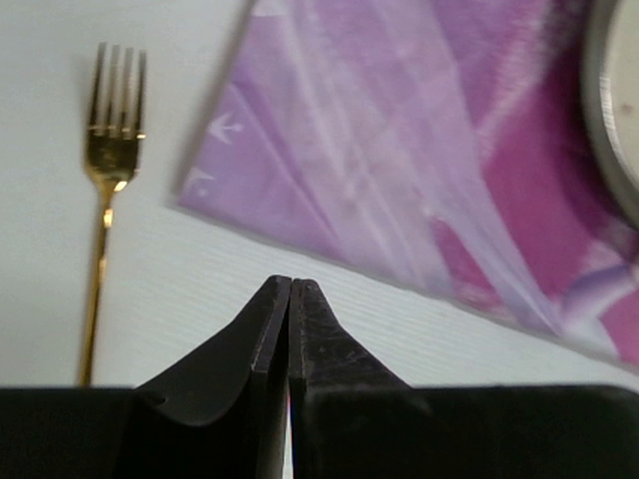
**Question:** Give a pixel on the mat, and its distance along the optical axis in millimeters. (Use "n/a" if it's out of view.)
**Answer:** (429, 126), 292 millimeters

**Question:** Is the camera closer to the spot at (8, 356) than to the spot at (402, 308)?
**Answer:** yes

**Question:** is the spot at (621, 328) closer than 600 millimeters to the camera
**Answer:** yes

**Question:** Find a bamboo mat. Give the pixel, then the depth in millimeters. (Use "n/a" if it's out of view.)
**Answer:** n/a

